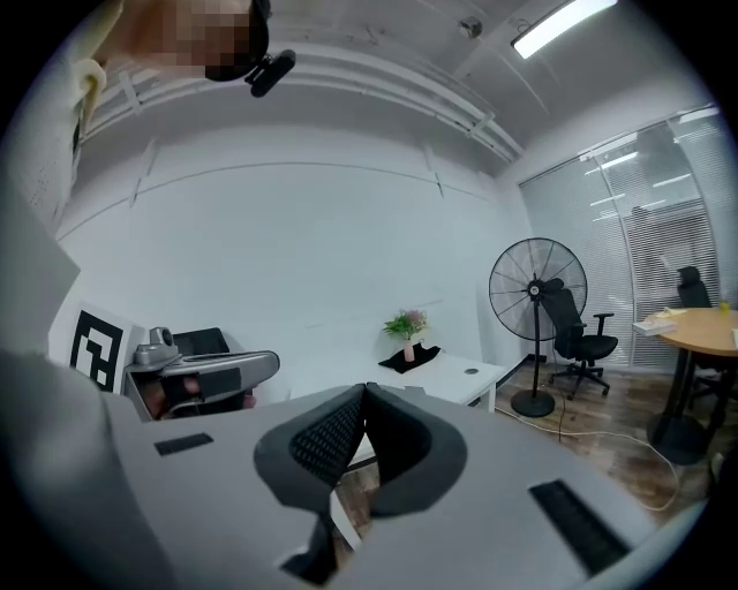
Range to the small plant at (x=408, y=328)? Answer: 0.986 meters
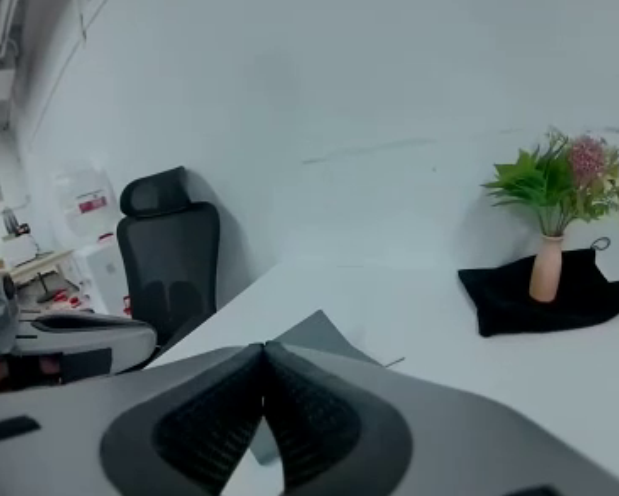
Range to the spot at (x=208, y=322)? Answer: 0.560 meters
